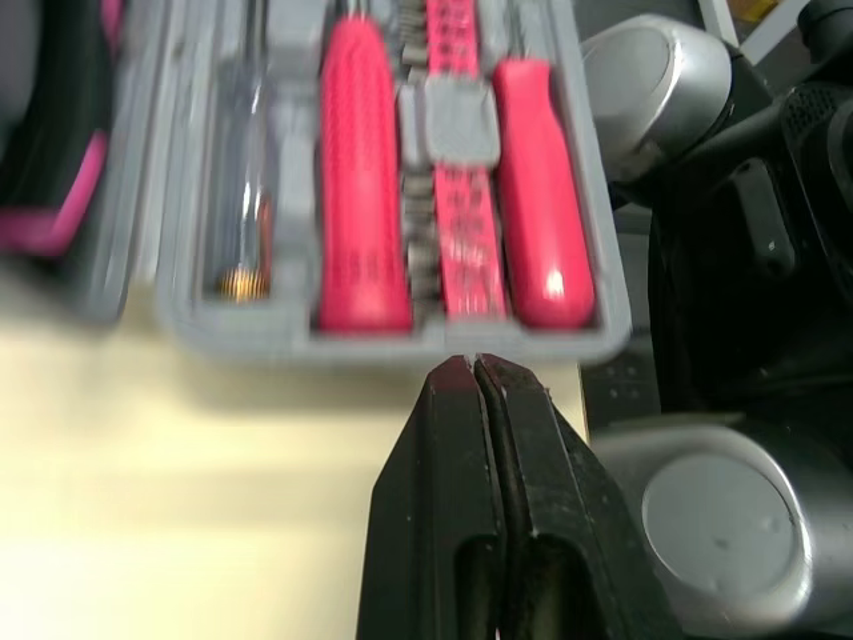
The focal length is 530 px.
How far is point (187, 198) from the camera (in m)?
0.123
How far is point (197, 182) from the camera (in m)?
0.125
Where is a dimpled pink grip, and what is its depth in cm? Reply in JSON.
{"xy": [365, 299], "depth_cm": 12.6}
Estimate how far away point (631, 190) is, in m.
0.331
